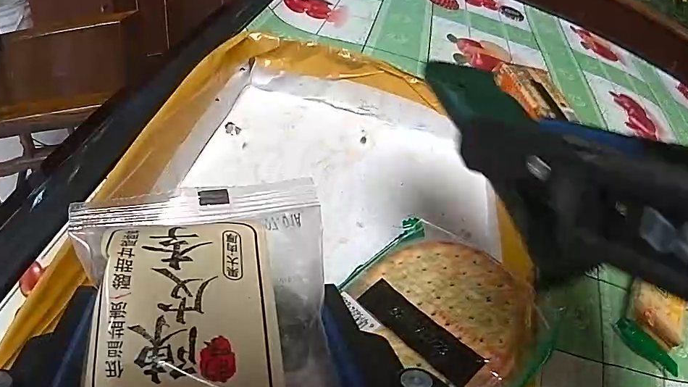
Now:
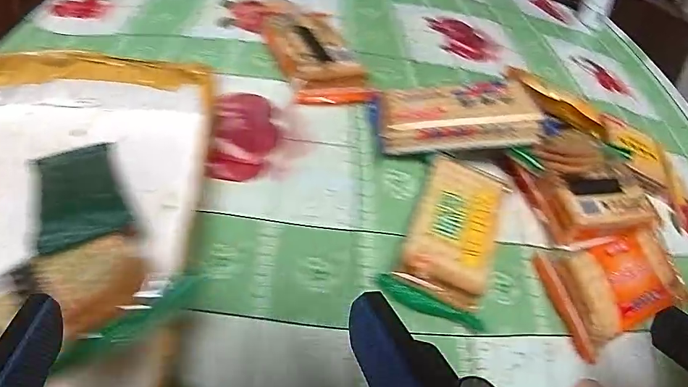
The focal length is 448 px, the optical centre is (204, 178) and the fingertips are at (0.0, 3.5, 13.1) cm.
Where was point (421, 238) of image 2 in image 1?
[648, 293]
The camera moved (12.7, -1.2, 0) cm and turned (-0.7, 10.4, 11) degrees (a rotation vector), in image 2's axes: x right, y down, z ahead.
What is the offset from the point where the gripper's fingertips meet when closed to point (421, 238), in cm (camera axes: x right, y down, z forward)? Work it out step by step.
Match in image 1: (648, 293)
Lens distortion: too large to triangulate
Depth ≈ 19.6 cm
Right of the camera ≈ 10.4 cm
Down from the camera ≈ 2.9 cm
From the fingertips = (right, down, depth) - fingertips = (10.4, 2.9, 19.6) - (0.0, 3.5, 13.1) = (10.4, -0.6, 6.5) cm
Between the fingers? no
